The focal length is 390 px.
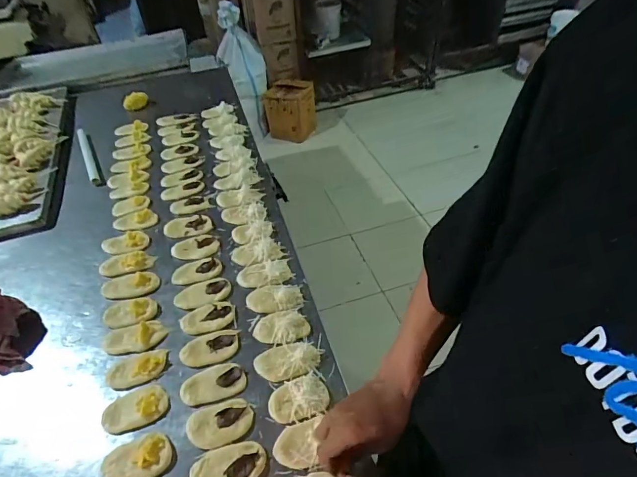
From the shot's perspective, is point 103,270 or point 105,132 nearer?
point 103,270

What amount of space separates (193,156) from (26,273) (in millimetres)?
462

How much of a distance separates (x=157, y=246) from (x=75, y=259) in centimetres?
16.4

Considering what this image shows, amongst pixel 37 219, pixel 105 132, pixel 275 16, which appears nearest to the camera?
pixel 37 219

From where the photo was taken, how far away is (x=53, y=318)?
2.227 ft

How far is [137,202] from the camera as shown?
2.939 feet

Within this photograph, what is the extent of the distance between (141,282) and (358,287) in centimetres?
116.1

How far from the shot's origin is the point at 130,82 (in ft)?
4.588

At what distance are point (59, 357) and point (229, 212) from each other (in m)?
0.411

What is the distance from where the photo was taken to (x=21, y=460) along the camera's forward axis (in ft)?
1.674

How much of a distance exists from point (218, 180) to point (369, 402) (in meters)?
0.665

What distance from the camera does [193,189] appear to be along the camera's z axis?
2.997 ft

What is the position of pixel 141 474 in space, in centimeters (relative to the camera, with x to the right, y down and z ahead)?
(-23.3, 31.0, 47.7)

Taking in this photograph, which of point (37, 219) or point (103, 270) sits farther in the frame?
point (37, 219)

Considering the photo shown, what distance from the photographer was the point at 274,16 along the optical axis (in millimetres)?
2410

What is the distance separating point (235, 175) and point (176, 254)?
252mm

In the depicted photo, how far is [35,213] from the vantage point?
2.816 ft

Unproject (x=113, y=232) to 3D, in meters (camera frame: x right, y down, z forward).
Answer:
(-0.446, -0.011, 0.834)

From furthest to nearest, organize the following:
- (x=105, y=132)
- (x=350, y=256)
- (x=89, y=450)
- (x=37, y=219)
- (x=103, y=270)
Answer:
1. (x=350, y=256)
2. (x=105, y=132)
3. (x=37, y=219)
4. (x=103, y=270)
5. (x=89, y=450)

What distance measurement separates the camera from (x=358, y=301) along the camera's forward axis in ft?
5.684

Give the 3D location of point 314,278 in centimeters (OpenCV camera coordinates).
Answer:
(-2.4, 18.9, 177.0)

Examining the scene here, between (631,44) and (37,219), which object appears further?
(37,219)

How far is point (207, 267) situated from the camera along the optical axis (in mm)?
733
